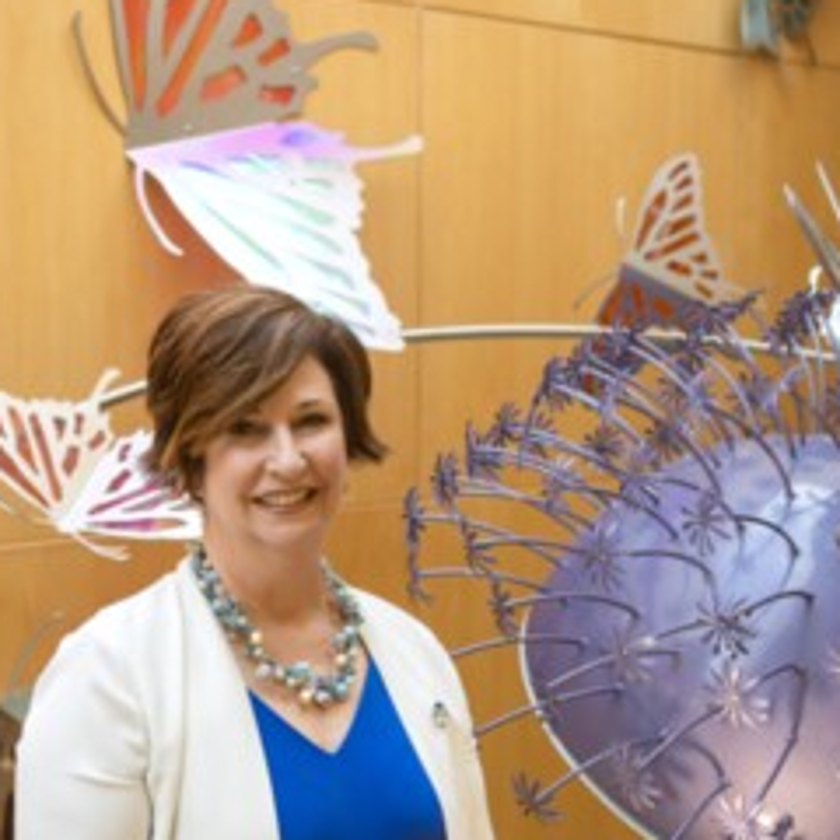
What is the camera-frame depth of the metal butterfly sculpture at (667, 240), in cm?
322.5
